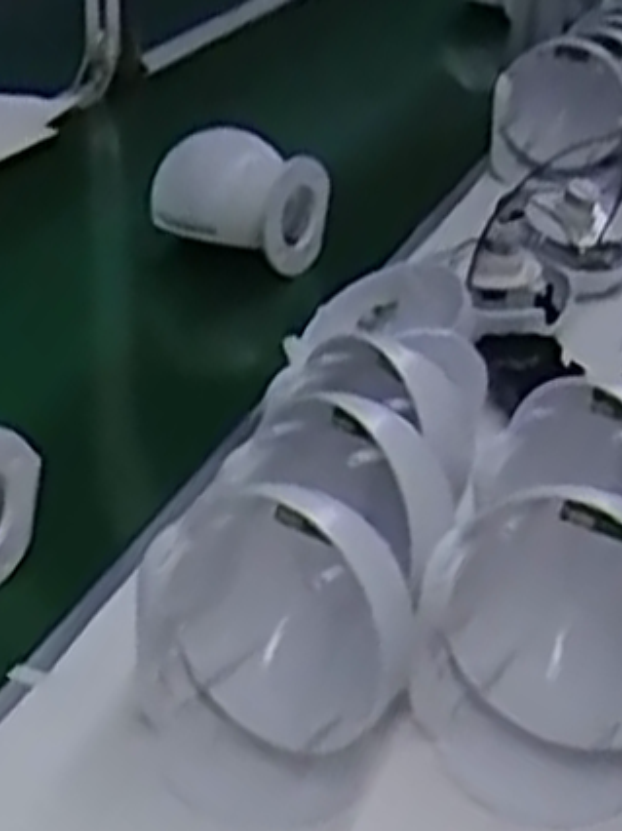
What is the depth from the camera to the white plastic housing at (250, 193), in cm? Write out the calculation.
Edges: (159, 163), (325, 226)
True size parallel to the image plane ~ 13.8 cm
Size in pixels = sqrt((325 - 159)**2 + (226 - 163)**2) = 178 px
Focal length ~ 1480 px
Depth = focal length * true size / size in pixels = 1480 * 13.8 / 178 = 114.7 cm
